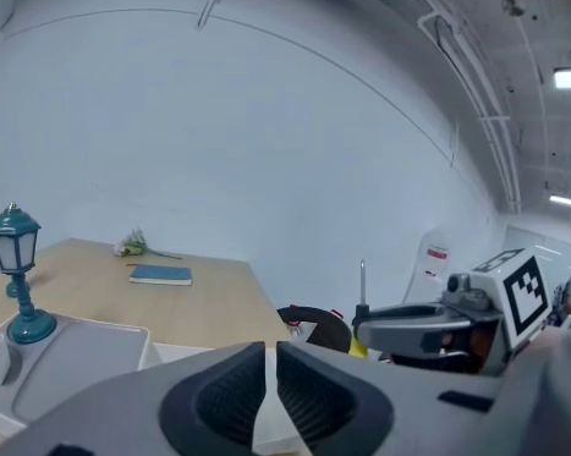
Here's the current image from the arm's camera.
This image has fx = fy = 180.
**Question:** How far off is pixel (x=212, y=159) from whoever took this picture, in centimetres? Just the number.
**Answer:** 85.7

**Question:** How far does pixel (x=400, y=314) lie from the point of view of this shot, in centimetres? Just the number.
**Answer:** 18.3

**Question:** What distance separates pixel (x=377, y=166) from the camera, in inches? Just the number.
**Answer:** 50.5

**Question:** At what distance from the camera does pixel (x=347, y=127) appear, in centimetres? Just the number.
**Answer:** 113.8

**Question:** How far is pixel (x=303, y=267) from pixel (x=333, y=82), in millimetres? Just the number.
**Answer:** 1232

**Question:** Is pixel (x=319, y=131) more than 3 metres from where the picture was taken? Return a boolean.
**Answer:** False

